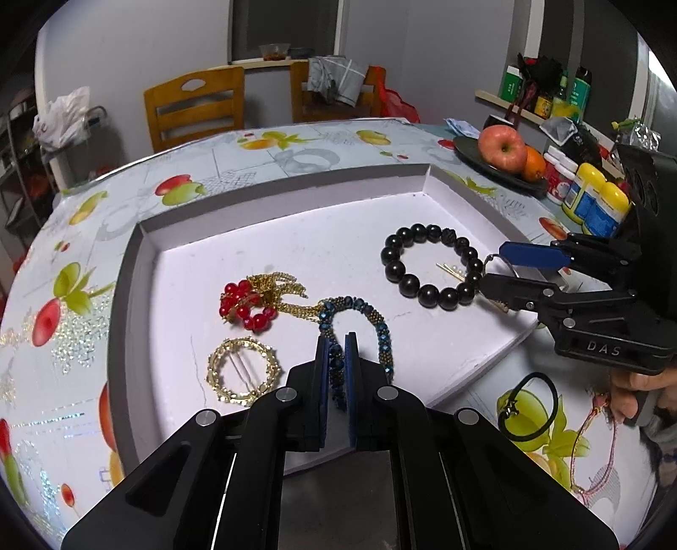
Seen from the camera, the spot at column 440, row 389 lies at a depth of 13.1 cm.
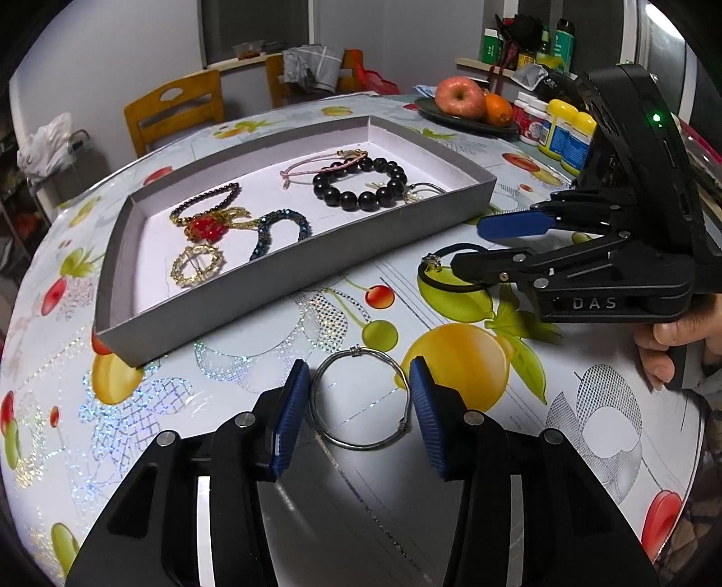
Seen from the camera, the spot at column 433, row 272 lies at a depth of 17.4 cm.
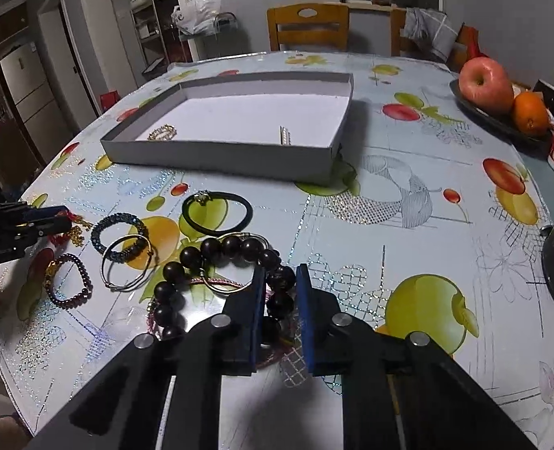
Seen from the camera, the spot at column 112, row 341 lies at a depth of 12.8 cm.
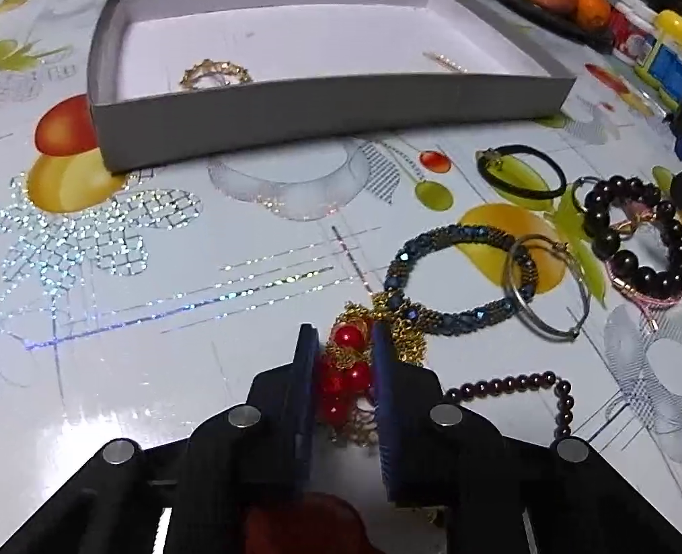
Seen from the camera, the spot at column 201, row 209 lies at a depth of 16.2 cm.
